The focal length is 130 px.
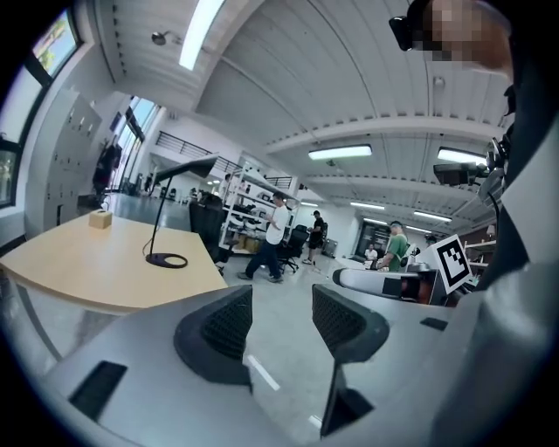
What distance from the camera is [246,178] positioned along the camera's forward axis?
2.865 meters

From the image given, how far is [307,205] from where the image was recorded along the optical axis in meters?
5.186

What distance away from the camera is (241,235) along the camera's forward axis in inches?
112.99

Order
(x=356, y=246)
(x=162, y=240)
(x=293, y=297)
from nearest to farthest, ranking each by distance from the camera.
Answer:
(x=162, y=240) → (x=293, y=297) → (x=356, y=246)

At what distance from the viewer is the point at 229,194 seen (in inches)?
111.90

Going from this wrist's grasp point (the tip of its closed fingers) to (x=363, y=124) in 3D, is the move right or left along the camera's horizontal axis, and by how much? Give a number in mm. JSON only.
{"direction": "right", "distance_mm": 1170}

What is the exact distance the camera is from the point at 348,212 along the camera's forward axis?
4.776 m

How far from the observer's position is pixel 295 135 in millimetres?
2391

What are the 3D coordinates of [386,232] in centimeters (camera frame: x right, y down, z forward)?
(426.3, 42.6, 445.6)

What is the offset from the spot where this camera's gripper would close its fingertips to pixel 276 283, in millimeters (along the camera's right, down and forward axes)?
(-77, 1057, 2147)

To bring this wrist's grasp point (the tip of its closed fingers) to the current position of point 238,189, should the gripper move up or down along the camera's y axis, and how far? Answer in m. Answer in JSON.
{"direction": "up", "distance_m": 0.690}

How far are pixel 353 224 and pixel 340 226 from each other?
1.722 ft

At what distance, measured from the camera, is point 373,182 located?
2903 mm

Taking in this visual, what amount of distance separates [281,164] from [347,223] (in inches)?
128.78

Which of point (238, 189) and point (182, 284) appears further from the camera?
point (238, 189)

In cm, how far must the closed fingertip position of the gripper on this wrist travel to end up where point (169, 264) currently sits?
65.5

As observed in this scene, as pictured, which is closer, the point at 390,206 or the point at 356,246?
the point at 390,206

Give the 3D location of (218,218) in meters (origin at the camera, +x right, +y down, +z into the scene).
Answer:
(-0.635, -0.035, 1.291)

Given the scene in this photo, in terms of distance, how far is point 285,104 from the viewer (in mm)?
1630

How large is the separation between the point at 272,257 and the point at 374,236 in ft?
15.527

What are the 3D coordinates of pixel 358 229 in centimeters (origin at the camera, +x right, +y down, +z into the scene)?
(324.3, 29.4, 499.9)

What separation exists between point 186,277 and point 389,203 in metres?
5.508

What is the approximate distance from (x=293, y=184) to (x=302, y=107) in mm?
2622

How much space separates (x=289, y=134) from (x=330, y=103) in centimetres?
115.0

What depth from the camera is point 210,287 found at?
1.606 feet

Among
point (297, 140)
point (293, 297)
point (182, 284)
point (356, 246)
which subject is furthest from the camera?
point (356, 246)
